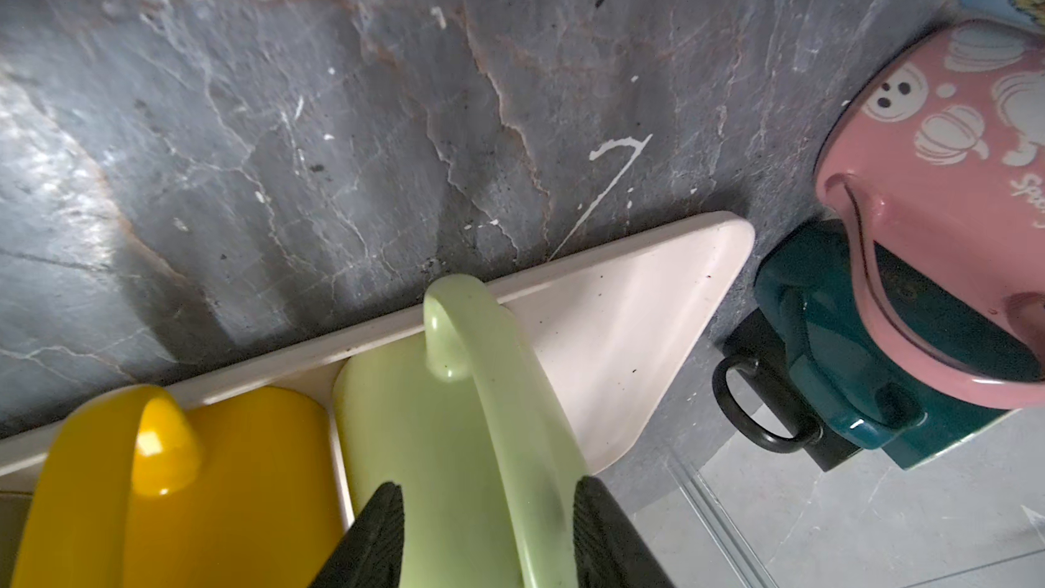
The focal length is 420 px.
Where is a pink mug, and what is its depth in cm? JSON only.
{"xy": [952, 169], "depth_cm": 15.6}
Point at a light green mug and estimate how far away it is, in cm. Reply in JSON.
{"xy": [450, 418], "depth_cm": 12.1}
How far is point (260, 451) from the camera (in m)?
0.125
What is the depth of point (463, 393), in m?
0.123
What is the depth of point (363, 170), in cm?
11.1
